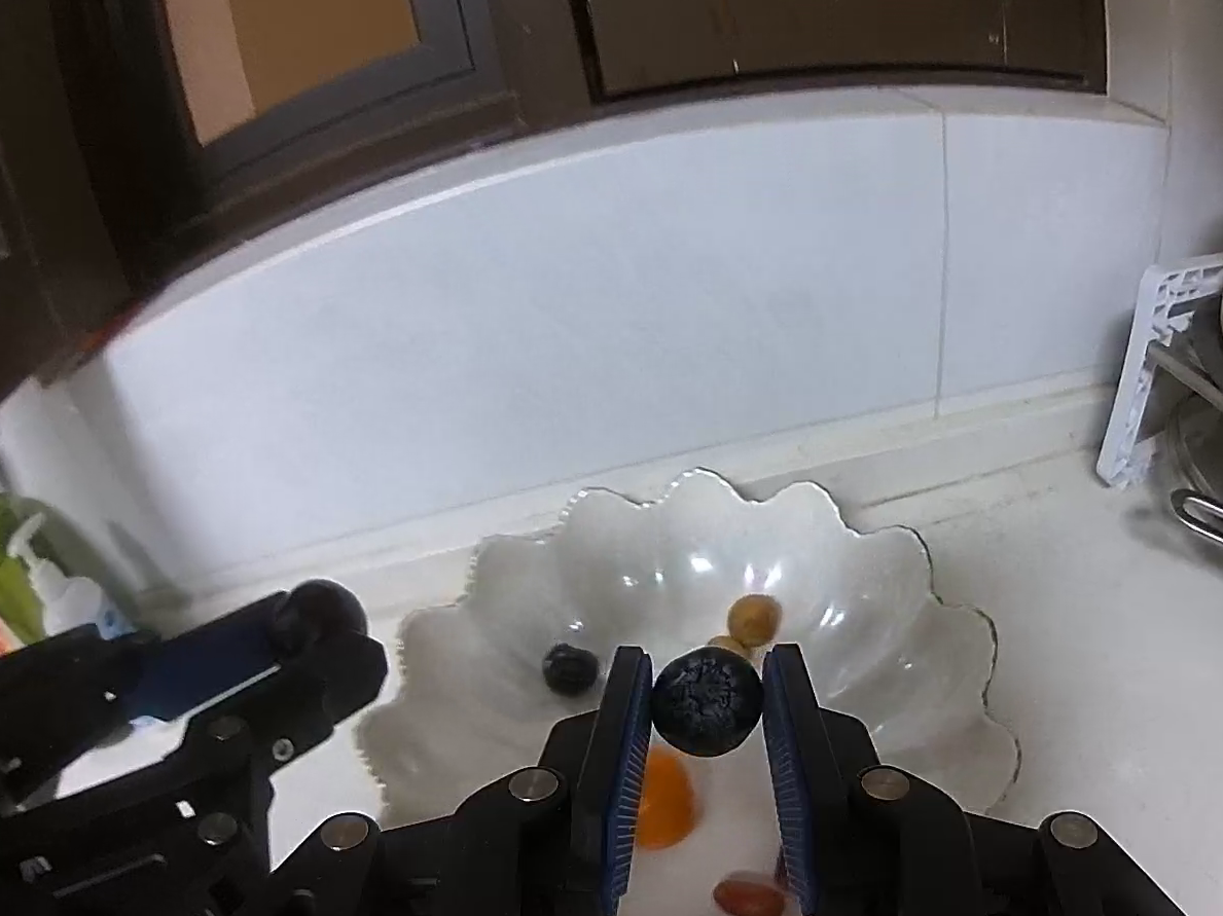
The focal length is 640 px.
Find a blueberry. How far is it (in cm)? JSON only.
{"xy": [705, 697], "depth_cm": 11.5}
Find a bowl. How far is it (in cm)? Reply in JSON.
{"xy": [653, 577], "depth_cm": 35.0}
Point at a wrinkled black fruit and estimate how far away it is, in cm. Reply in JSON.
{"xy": [316, 610], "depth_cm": 13.0}
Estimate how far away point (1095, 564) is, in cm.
34.6
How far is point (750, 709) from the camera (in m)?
0.12
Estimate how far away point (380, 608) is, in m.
0.39
